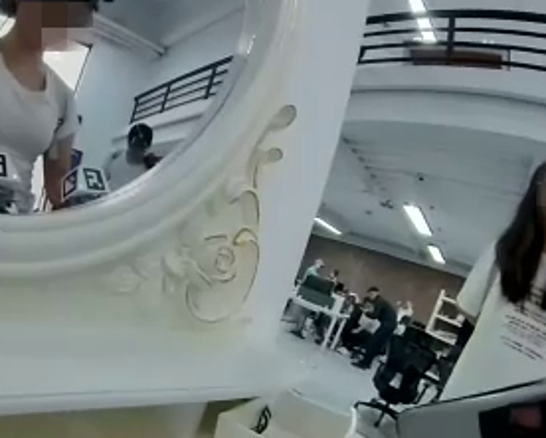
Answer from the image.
<question>Is the separation between the surface at (256, 359) and the camera under 6 in? True or false?</question>
<answer>false</answer>
<question>What's the distance to the surface at (171, 222) from the camera position (inches)?</question>
<answer>around 11.6 in</answer>
<question>Is the surface at (353, 266) nearer the camera than the surface at (357, 123) is? True or false?</question>
<answer>false</answer>
<question>Say the depth of the surface at (103, 371). In inches, please.</question>
<answer>around 6.9 in</answer>
<question>Give me the depth of the surface at (238, 328). In inches, please.</question>
<answer>around 15.8 in</answer>
